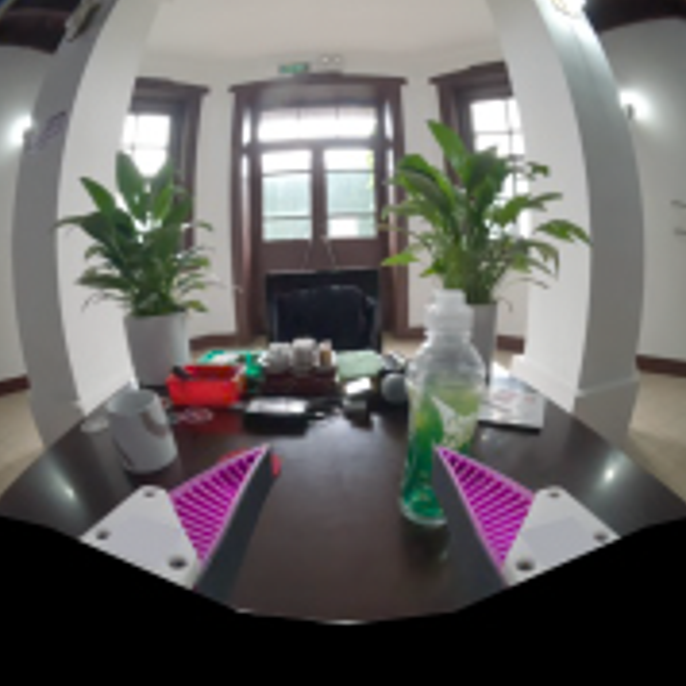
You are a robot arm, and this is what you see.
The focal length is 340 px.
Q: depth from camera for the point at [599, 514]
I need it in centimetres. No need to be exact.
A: ~24 cm
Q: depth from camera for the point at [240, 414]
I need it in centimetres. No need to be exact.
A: ~54 cm
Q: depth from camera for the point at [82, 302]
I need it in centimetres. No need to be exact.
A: ~111 cm
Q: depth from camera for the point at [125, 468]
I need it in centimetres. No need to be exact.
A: ~36 cm
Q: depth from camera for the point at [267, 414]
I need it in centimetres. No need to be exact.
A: ~52 cm
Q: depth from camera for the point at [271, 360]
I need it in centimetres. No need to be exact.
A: ~65 cm
